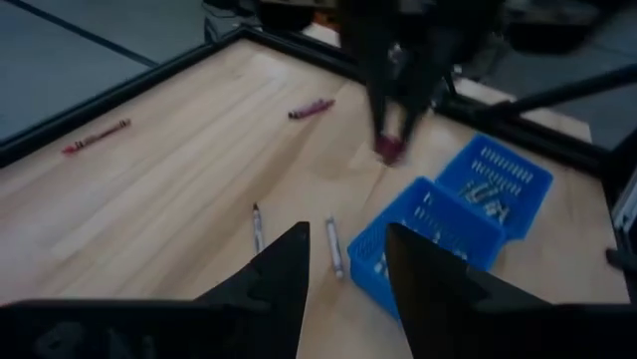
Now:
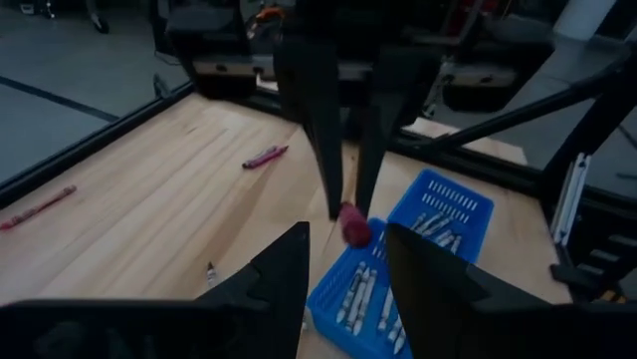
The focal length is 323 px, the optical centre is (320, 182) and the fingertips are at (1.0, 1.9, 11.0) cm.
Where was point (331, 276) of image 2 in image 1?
[374, 227]
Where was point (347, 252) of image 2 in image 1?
[390, 208]
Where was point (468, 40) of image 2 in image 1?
out of view
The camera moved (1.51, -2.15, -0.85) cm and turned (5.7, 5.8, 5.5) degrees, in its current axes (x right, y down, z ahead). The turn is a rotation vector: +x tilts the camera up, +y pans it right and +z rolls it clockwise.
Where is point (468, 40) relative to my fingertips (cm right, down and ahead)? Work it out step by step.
In image 1: out of view, so can't triangulate
Depth ≈ 16.0 cm
Right of the camera = (x - centre x) · depth / focal length = (468 - 320) · 16.0 / 323 = 7.3 cm
Down from the camera = (y - centre y) · depth / focal length = (40 - 182) · 16.0 / 323 = -7.0 cm
From the fingertips = (right, down, depth) - fingertips = (7.3, -7.0, 16.0) - (1.0, 1.9, 11.0) = (6.3, -8.9, 5.0) cm
Between the fingers? no
